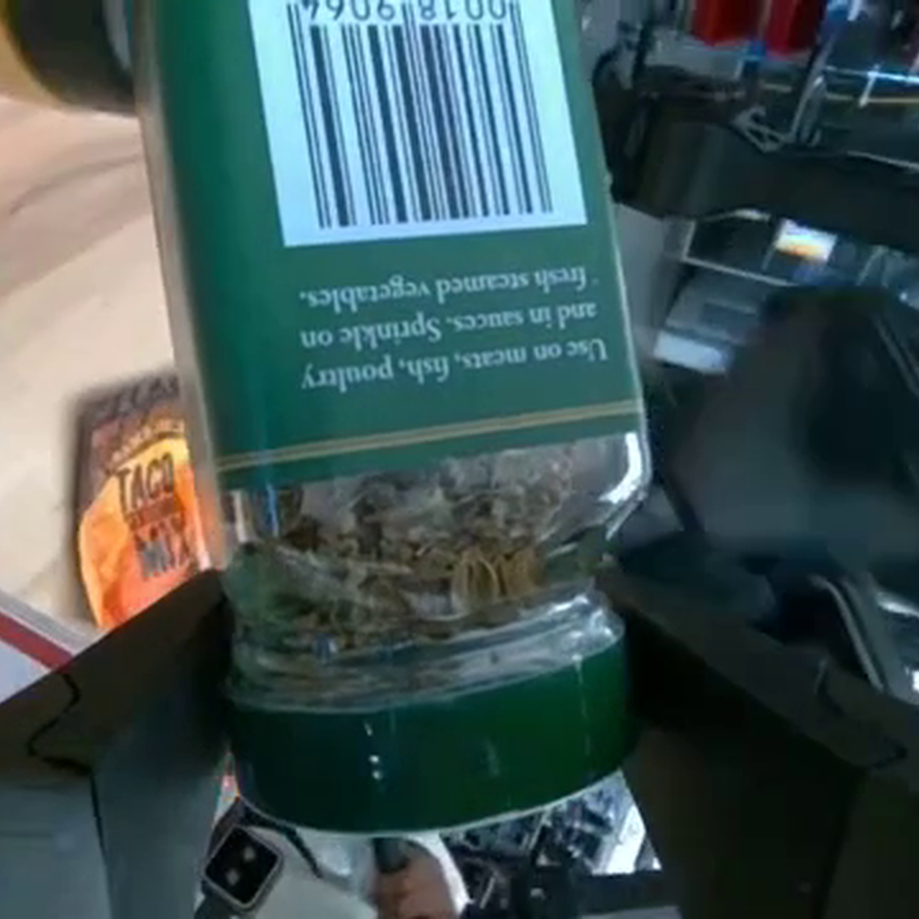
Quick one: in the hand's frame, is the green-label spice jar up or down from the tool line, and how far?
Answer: Up 36 millimetres.
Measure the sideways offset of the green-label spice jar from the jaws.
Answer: Left 3 millimetres.
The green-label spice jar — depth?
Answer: Approx. 78 millimetres.
